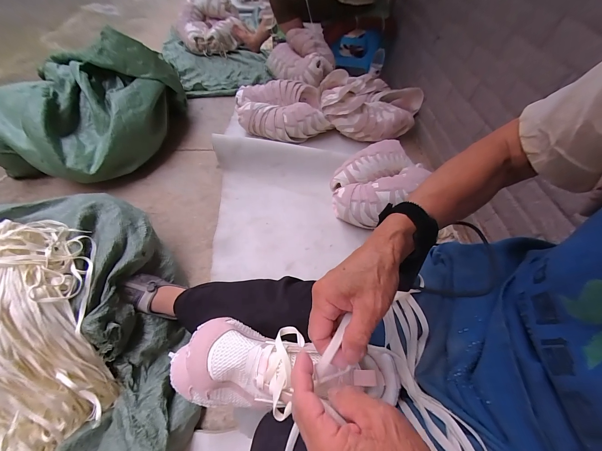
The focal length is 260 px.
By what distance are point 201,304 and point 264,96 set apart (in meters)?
1.015

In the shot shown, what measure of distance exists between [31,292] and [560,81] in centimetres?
118.3

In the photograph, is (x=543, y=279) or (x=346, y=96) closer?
(x=543, y=279)

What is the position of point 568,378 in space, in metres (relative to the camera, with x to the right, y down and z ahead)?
(0.216, 0.124, 0.208)

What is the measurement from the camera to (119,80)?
40.64 inches

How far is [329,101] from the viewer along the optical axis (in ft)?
3.671

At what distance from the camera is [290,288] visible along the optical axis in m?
0.403

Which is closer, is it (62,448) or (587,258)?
(587,258)

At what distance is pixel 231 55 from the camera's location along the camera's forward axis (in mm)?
1728

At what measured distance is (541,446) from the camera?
9.04 inches

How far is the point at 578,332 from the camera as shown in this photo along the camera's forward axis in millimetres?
211

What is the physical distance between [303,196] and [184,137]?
0.655 metres

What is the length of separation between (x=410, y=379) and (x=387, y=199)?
53.1 cm

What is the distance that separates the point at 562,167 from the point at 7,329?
808mm

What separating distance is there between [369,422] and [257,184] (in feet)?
2.888

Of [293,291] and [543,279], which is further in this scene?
[293,291]

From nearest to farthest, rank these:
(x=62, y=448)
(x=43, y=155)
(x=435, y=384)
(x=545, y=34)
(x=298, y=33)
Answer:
(x=435, y=384) → (x=62, y=448) → (x=545, y=34) → (x=43, y=155) → (x=298, y=33)

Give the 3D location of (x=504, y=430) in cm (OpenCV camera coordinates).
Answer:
(19.8, 19.9, 25.1)

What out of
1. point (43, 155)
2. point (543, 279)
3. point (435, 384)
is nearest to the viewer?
point (543, 279)

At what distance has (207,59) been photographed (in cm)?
171.4

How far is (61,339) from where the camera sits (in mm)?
476

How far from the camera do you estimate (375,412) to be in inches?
7.00

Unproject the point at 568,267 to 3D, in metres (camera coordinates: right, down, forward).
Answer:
(0.236, 0.037, 0.228)
